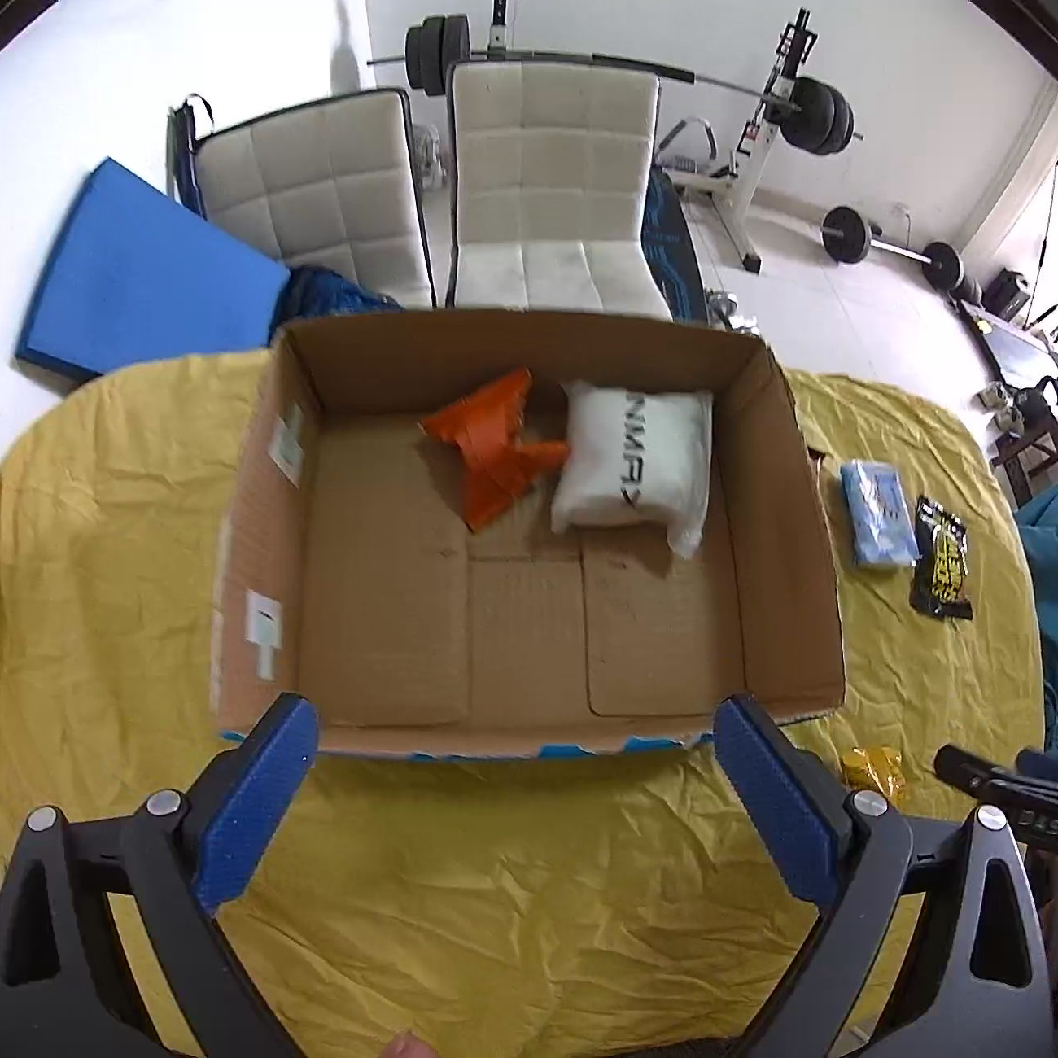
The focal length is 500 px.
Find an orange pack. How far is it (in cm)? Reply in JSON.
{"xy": [503, 456], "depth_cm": 30.1}
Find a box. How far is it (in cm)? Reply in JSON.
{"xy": [796, 522], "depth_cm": 26.7}
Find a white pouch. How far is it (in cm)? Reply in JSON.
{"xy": [633, 473], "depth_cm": 29.2}
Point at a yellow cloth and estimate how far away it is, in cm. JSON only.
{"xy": [104, 570], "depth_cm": 31.8}
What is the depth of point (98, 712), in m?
0.278
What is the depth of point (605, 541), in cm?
34.0
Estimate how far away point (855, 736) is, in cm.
30.1
